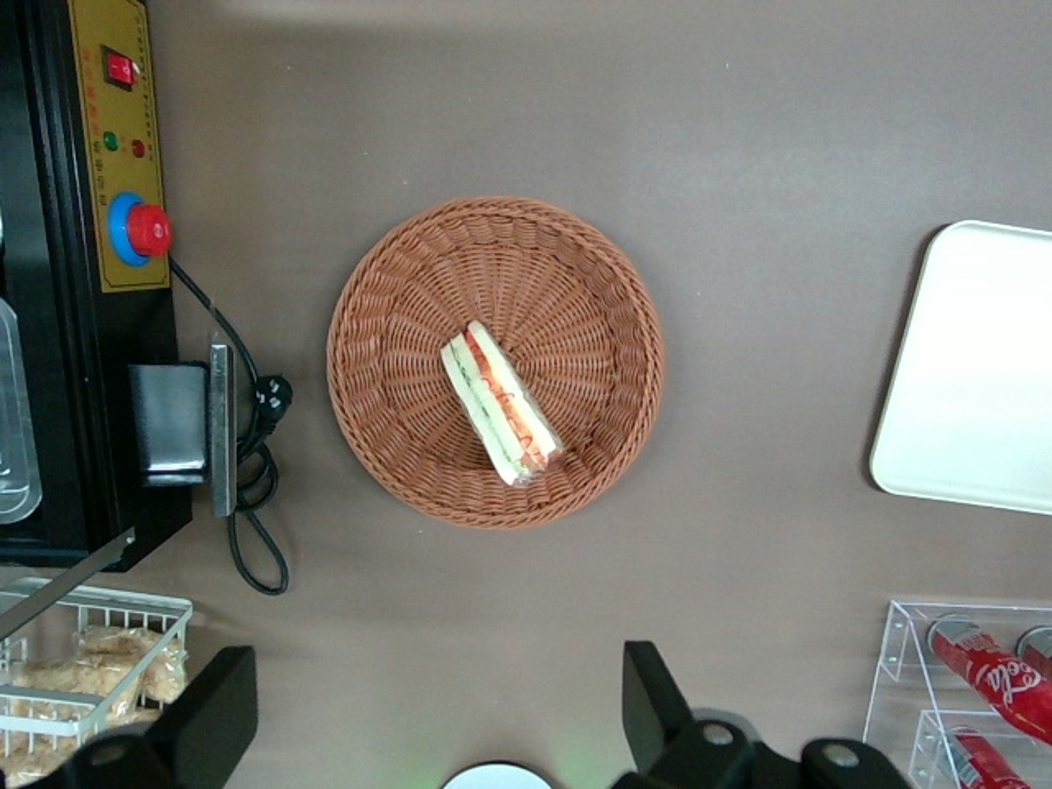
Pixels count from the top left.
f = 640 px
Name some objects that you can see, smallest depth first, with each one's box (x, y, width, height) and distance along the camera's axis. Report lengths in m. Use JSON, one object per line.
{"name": "black machine", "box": [0, 0, 191, 569], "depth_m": 0.462}
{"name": "wrapped sandwich", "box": [441, 321, 121, 164], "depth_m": 0.505}
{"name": "red soda can", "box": [927, 615, 125, 130], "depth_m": 0.560}
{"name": "brown wicker basket", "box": [327, 197, 337, 331], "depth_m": 0.580}
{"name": "packaged bread", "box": [12, 654, 128, 66], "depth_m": 0.591}
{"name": "white tray", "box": [871, 222, 181, 292], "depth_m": 0.616}
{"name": "packaged bread", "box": [79, 626, 108, 78], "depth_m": 0.621}
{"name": "white plastic basket", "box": [0, 579, 192, 175], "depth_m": 0.648}
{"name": "clear plastic bin", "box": [863, 602, 189, 187], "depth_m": 0.686}

